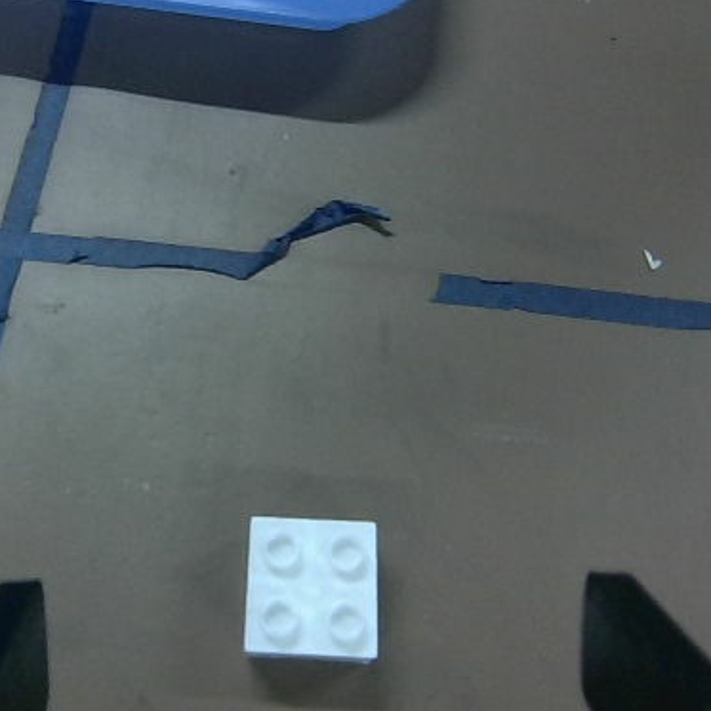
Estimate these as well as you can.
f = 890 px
The span of the block at 309,599 from edge to edge is 31 millimeters.
In this image, the depth of the block at 309,599 is roughly 213 millimeters.
